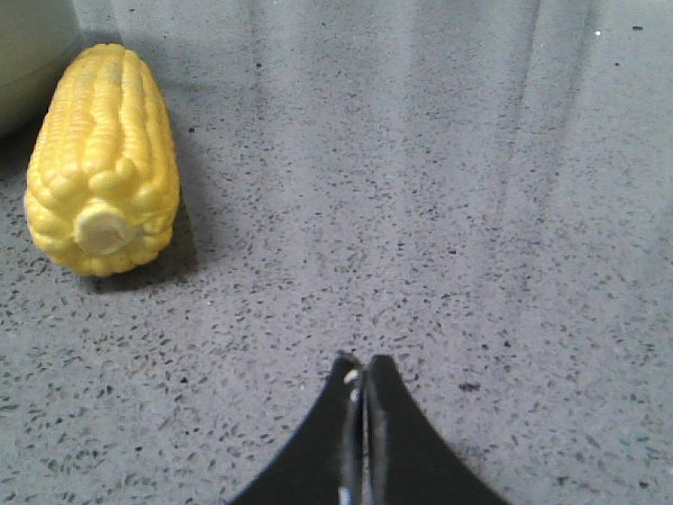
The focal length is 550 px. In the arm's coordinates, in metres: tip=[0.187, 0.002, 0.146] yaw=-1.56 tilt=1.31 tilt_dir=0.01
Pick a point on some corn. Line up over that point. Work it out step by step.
Corn: at (103, 180)
Going straight down, the gripper lands at: (368, 492)
Gap right in the picture: about -0.079 m
Gap up in the picture: about 0.076 m
Picture right, in the arm's axes = (cos(yaw), sin(yaw)) = (cos(-1.56), sin(-1.56)) = (0.011, -1.000)
Picture up, in the arm's axes = (-sin(yaw), cos(yaw)) = (1.000, 0.011)
Move = gap right * picture right + gap up * picture up = -0.079 * (0.011, -1.000) + 0.076 * (1.000, 0.011) = (0.075, 0.080) m
Target = tip + move = (0.187, 0.002) + (0.075, 0.080) = (0.262, 0.082) m
Distance to move = sqrt(0.075^2 + 0.080^2) = 0.110 m
Already lined up (within 0.02 m)? 0.110 >= 0.02, so no
